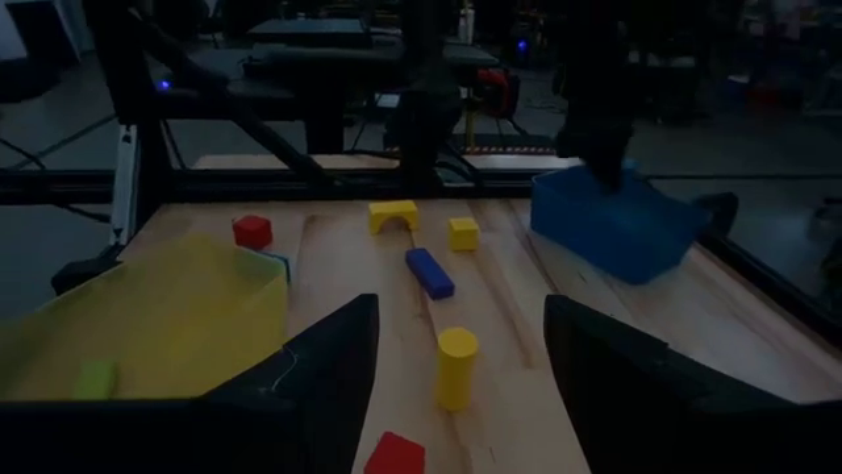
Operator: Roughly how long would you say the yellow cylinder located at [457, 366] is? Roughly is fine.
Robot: approximately 7 cm
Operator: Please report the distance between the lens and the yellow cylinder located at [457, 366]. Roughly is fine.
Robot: approximately 30 cm
